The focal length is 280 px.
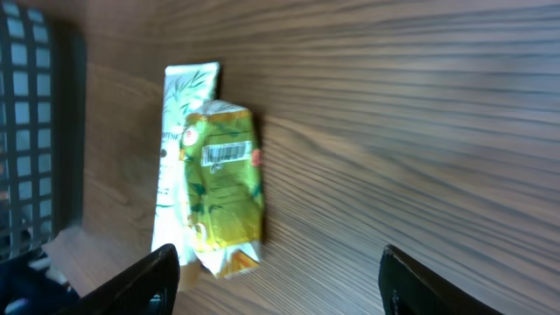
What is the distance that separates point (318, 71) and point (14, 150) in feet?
1.322

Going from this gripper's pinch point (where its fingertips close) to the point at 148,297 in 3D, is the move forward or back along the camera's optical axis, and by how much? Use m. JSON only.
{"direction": "back", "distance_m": 0.020}

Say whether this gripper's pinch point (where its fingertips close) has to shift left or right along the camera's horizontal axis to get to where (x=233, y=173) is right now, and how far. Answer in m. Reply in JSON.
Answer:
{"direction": "left", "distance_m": 0.035}

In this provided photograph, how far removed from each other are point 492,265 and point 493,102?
0.090 meters

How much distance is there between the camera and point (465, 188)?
0.524 feet

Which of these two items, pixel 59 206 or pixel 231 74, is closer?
pixel 231 74

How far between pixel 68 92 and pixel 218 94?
278 mm

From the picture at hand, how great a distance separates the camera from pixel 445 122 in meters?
0.162

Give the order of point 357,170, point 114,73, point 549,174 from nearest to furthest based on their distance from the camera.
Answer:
point 549,174 < point 357,170 < point 114,73

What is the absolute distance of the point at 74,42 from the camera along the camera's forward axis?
390 millimetres

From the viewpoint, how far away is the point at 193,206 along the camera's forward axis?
21.6cm

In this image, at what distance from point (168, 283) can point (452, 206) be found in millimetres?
156

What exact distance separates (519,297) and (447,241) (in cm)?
4.1

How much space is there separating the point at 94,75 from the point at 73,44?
5.0 centimetres

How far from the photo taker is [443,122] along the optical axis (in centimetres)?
16.2

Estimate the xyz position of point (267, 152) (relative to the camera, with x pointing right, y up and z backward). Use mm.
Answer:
(-8, 3, -236)

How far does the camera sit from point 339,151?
20.0 centimetres

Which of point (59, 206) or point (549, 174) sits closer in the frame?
point (549, 174)

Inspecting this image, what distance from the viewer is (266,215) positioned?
24.4cm

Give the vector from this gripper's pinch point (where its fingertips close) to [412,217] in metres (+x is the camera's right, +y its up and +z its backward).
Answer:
(0.085, -0.004, -0.083)

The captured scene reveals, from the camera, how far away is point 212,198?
0.219 meters

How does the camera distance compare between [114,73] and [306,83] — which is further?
[114,73]

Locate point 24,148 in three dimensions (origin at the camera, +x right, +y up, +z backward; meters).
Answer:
(-0.332, 0.010, -0.370)

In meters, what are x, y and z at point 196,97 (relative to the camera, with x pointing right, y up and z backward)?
(-0.073, 0.053, -0.255)

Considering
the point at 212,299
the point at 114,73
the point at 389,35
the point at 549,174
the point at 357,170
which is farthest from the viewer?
the point at 114,73

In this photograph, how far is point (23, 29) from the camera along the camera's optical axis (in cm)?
33.0

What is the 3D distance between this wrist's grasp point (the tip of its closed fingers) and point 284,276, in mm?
160
